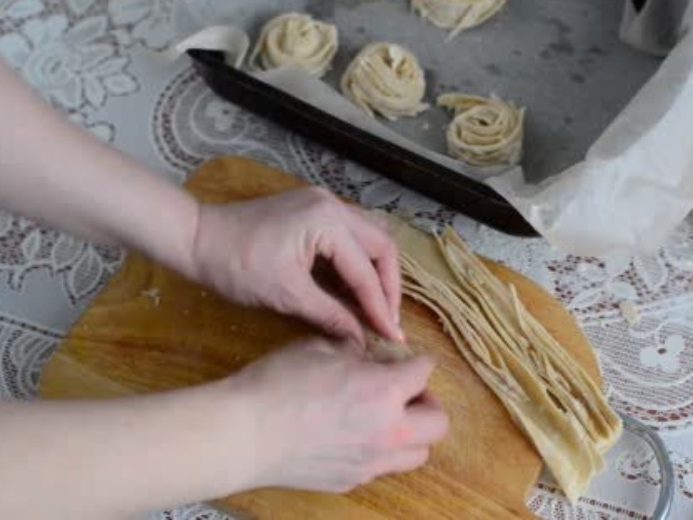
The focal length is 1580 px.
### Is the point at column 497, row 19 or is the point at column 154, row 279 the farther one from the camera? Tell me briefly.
The point at column 497, row 19.

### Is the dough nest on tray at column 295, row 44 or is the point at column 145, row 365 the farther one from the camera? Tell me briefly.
The dough nest on tray at column 295, row 44.

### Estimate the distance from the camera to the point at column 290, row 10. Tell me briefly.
About 1.248 meters from the camera.

